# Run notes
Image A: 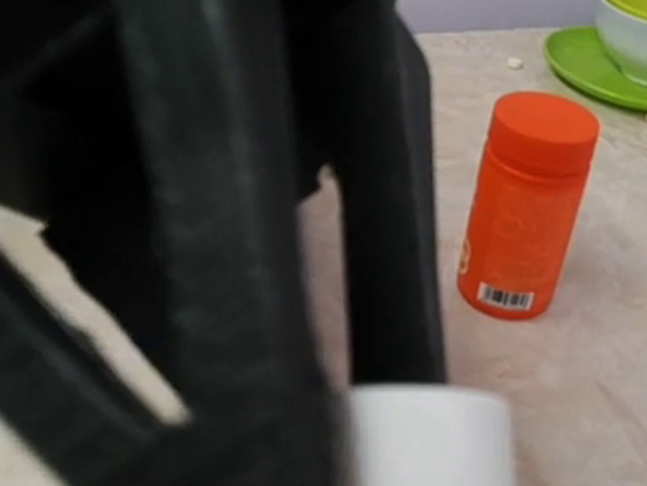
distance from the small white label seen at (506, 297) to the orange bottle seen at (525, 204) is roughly 5.8 centimetres
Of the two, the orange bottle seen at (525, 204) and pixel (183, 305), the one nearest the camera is pixel (183, 305).
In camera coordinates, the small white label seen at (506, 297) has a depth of 43.8 centimetres.
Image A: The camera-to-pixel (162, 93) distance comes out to 7.2 centimetres.
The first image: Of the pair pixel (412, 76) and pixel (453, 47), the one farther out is pixel (453, 47).
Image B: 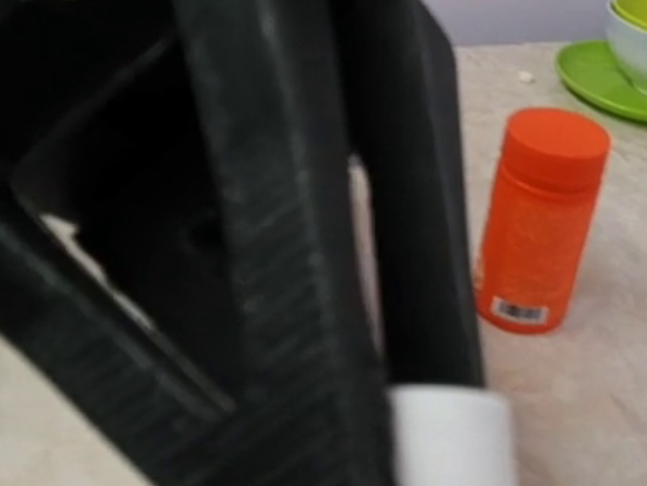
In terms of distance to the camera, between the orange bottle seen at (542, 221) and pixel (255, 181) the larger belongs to the orange bottle seen at (542, 221).
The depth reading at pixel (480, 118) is 65.0 centimetres.
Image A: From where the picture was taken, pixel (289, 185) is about 7.4 centimetres away.
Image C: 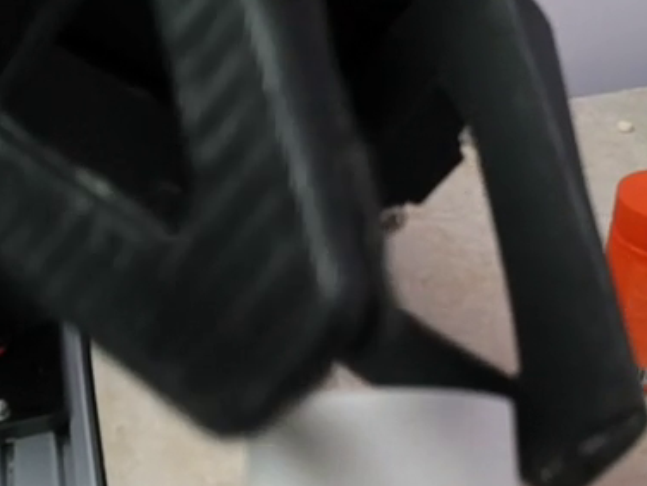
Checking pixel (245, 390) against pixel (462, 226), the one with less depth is pixel (245, 390).
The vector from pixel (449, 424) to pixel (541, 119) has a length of 4.8 centimetres.
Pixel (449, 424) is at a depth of 7.9 centimetres.
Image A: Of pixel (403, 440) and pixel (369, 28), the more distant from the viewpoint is pixel (369, 28).
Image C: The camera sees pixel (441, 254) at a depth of 56.0 centimetres.
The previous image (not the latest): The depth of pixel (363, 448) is 7.3 centimetres.
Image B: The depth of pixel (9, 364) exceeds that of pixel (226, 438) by 33.3 centimetres.
